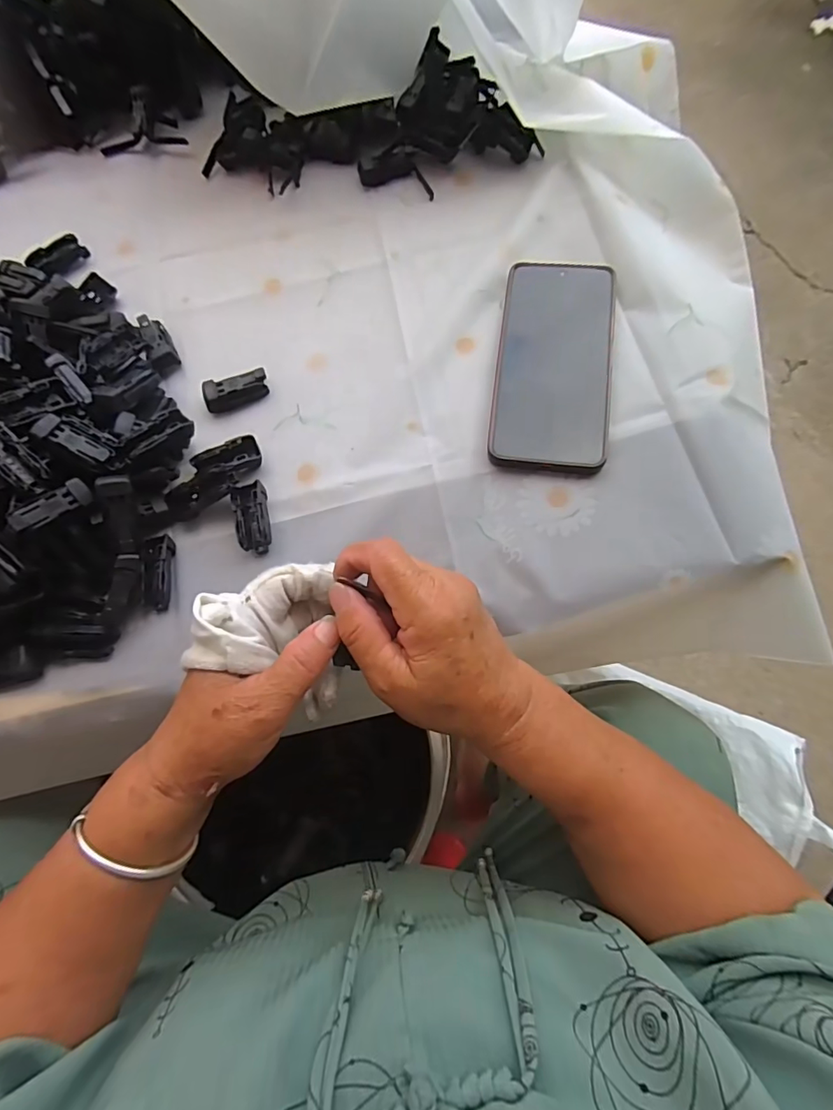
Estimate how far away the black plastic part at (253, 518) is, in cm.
33.4
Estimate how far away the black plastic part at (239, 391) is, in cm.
36.7
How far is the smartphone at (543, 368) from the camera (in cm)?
35.3
